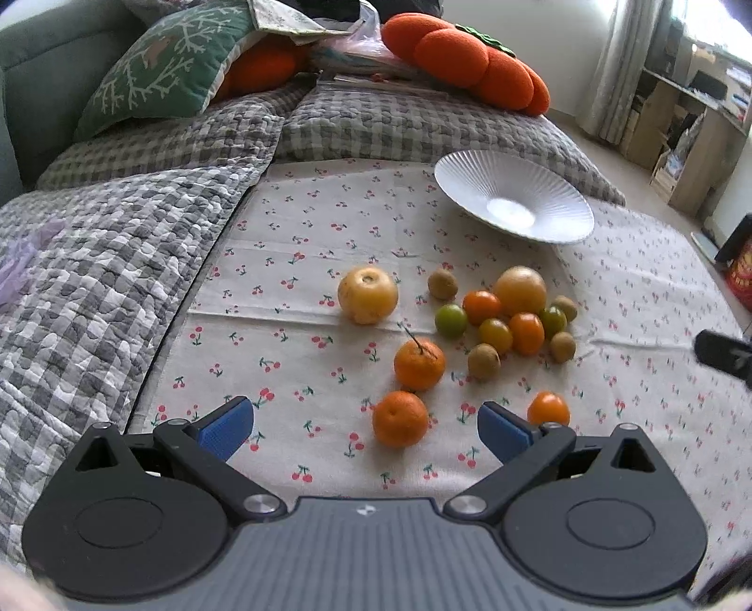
Which way should the white ribbed plate near (520, 198) slide to get closer to the centre of the photo, left or right? Format: JSON
Answer:
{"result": "left"}
Compared with the right side of the image, does the left side show more or less of the white ribbed plate near (520, 198)? Format: JSON
Answer:
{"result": "less"}
